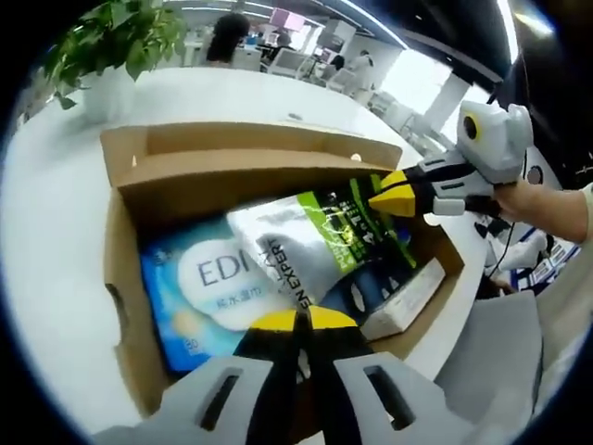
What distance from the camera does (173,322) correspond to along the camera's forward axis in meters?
0.10

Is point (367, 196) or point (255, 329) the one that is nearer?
point (255, 329)

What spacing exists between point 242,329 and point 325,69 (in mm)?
3587

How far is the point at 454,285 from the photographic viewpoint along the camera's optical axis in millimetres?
144

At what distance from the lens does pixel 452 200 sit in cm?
13.8

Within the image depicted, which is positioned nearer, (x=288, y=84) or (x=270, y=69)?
(x=288, y=84)

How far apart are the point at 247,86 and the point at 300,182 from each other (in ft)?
1.91

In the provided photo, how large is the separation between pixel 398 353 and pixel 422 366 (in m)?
0.16

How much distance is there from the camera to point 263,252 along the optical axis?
0.14 m

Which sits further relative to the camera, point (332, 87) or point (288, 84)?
point (332, 87)

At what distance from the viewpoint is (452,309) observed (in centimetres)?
24.2

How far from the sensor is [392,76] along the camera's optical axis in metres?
3.96

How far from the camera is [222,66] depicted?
177.2 centimetres

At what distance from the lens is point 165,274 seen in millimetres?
112

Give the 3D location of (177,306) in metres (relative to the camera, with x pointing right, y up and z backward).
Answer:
(-0.086, -0.058, -0.103)

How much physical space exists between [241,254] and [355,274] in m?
0.09

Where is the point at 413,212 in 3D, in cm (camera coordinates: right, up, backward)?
(10.4, 0.8, -16.4)

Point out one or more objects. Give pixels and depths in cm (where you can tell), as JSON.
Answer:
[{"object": "blue pack", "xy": [204, 287], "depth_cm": 11.7}, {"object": "potted plant", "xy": [111, 46]}, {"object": "small white carton", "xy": [404, 297], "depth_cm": 13.9}, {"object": "table", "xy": [56, 232]}, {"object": "open cardboard shoe box", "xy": [120, 250]}]
